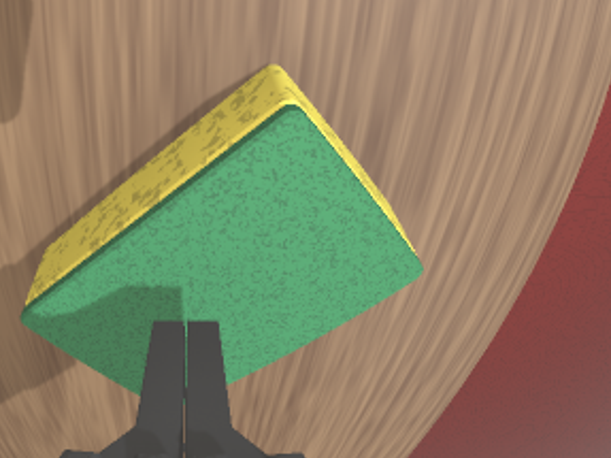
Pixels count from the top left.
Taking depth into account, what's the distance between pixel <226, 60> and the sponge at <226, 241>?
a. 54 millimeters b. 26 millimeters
a
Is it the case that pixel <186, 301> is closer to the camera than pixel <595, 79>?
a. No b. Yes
b
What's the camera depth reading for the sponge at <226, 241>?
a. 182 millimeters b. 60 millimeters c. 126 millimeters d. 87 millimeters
c
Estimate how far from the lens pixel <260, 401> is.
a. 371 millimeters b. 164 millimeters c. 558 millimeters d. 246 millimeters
d
